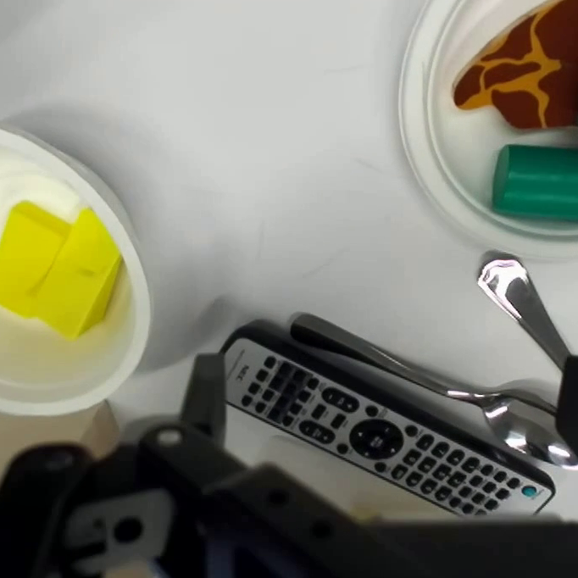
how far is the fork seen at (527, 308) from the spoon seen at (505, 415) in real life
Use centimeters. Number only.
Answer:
6.5
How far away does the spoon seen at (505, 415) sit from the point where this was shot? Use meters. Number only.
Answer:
0.341
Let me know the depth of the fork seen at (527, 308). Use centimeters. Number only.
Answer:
31.3
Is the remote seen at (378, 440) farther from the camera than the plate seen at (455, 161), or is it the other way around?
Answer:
remote
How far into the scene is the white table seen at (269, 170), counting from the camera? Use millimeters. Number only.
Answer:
299
